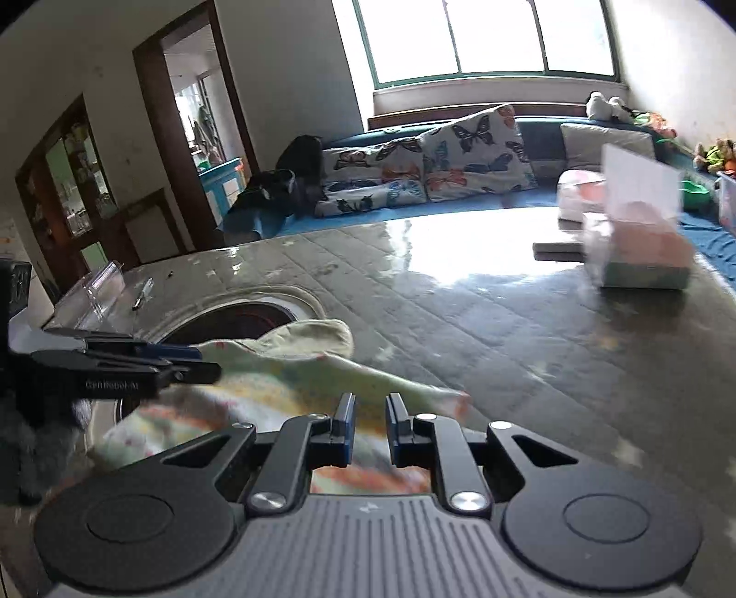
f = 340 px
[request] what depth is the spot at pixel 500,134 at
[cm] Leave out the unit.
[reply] 153.6
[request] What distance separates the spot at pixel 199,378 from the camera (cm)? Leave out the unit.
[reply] 23.4
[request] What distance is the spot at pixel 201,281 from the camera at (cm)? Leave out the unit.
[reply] 53.9
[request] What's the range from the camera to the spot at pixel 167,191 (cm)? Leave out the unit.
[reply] 233.1
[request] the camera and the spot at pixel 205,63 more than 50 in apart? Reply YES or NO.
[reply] YES
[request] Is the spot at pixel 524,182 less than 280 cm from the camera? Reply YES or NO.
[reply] YES
